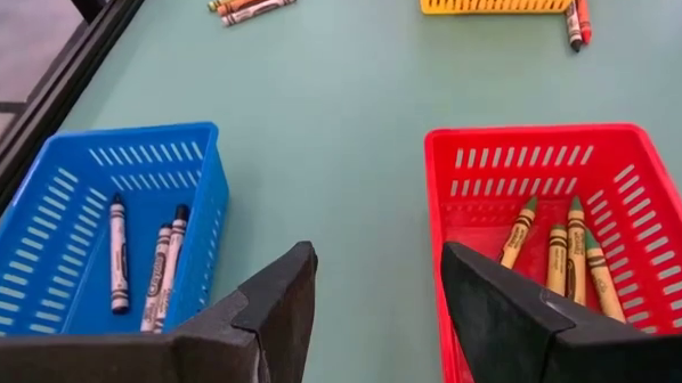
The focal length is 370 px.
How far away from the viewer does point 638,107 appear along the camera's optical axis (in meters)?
0.27

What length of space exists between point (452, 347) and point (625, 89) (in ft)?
0.87

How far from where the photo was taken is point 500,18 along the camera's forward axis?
343 mm

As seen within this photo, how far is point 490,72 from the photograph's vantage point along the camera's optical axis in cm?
30.8

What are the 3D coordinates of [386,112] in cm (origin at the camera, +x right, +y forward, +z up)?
(3.6, 29.9, 6.4)

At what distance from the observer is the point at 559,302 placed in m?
0.07

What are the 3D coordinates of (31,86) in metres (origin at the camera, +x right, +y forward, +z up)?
(-1.422, 1.698, 0.484)

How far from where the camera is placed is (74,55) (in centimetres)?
36.1

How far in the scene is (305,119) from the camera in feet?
1.00

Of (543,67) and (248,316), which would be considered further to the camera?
(543,67)

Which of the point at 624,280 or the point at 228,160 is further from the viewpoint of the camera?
the point at 228,160

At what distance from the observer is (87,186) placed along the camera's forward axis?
0.840ft

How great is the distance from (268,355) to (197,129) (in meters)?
0.20

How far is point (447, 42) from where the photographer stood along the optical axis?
335 millimetres

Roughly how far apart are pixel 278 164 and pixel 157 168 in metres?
0.08

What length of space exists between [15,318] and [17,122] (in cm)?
20.7

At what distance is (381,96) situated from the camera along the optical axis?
30.9 cm

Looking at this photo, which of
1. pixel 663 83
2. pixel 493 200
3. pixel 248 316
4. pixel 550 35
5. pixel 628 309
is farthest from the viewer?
pixel 550 35

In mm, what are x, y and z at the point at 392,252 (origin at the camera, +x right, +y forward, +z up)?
(33, 234, -39)

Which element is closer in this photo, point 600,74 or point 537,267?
point 537,267

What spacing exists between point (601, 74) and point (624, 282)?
0.595ft

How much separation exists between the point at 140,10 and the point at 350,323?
421mm

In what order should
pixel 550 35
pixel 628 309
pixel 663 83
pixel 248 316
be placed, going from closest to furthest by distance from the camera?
pixel 248 316, pixel 628 309, pixel 663 83, pixel 550 35
